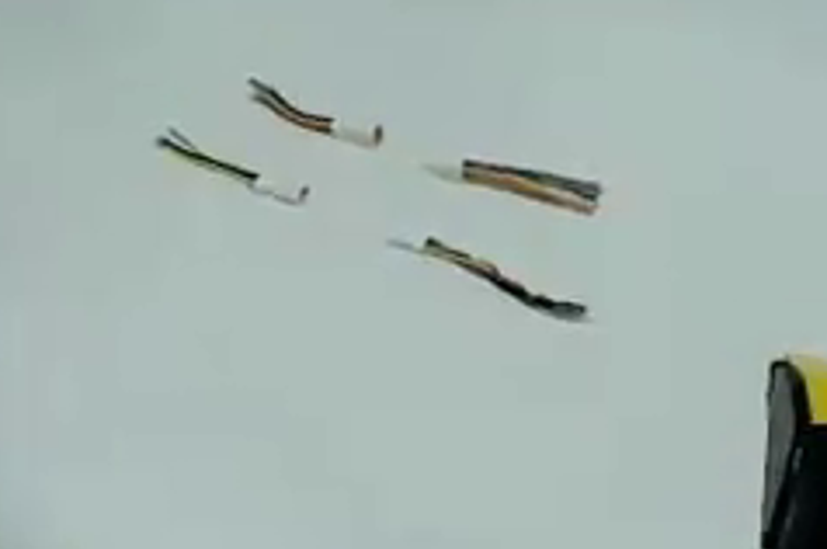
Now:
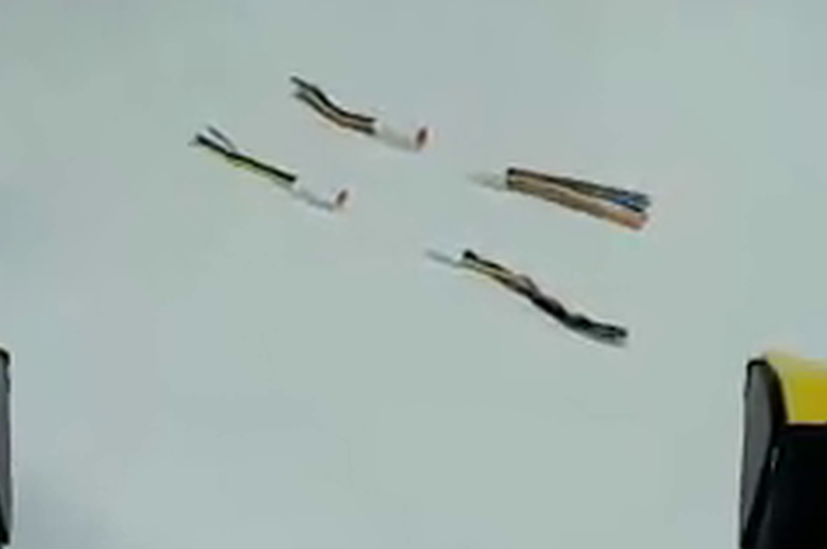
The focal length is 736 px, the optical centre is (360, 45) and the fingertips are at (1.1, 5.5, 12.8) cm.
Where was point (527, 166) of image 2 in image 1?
[483, 159]
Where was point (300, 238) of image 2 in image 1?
[263, 232]
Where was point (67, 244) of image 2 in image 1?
[32, 246]
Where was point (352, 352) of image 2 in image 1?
[322, 339]
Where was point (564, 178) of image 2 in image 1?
[520, 169]
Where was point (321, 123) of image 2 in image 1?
[279, 123]
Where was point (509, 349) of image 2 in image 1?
[472, 333]
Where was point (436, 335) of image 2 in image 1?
[399, 322]
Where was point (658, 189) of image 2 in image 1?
[608, 176]
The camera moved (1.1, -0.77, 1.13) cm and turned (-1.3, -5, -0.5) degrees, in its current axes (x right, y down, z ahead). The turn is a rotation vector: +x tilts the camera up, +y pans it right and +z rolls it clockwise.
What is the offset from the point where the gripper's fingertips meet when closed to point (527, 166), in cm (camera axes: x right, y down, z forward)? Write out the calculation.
In image 1: (483, 159)
Lens distortion: too large to triangulate
Depth ≈ 33.8 cm
Right of the camera ≈ 7.9 cm
Down from the camera ≈ 5.7 cm
Offset = (right, down, depth) − fingertips = (7.9, 5.7, 33.8) − (1.1, 5.5, 12.8) = (6.8, 0.2, 21.0) cm
Between the fingers? no
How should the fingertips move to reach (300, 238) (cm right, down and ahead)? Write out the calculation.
In image 1: (263, 232)
Lens distortion: small
Without the rotation = (263, 232) rotated by (1.3, 5, 0.5) degrees = (327, 212)
Disparity in x = 327 − 300 = 27 px
Pixels from centre = 327 − 360 = -33 px
Depth = (focal length × move right − pixels from centre × move ahead) ÷ disparity = (736 × 1.1 − (-33) × 1.13) ÷ 27 = (809.6 − (-37.29)) ÷ 27 = 846.89 ÷ 27 = 31.4 cm
Right of the camera ≈ -2.6 cm
Down from the camera ≈ 8.4 cm
Offset = (right, down, depth) − fingertips = (-2.6, 8.4, 31.4) − (1.1, 5.5, 12.8) = (-3.7, 2.9, 18.6) cm
Between the fingers? no
